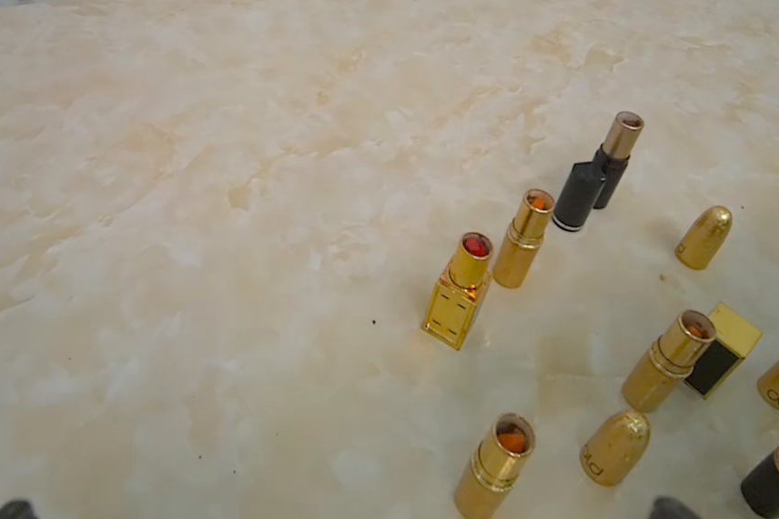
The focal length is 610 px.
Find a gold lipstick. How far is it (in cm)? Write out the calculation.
Location: (525, 236)
Edges: (501, 285), (546, 191)
Apparent span = sqrt((546 - 501)^2 + (285 - 191)^2) = 104 px
Physical span ≈ 5.8 cm
Depth = focal length * physical span / apparent span = 610 * 5.8 / 104 = 34.0 cm
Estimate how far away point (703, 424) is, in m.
0.310
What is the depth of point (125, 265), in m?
0.338
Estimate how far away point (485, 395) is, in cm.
30.7
